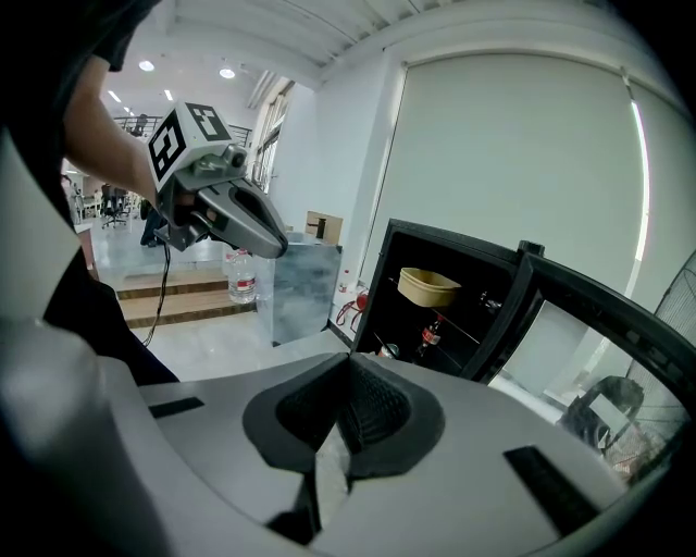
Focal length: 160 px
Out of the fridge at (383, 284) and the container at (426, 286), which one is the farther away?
the fridge

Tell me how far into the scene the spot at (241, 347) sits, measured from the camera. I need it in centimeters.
110.0 cm

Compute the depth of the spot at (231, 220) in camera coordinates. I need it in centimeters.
13.6 cm

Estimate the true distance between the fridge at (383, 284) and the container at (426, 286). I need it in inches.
7.5 in

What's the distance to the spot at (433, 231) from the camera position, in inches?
13.6 in

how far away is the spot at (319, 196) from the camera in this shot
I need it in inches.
60.3 in

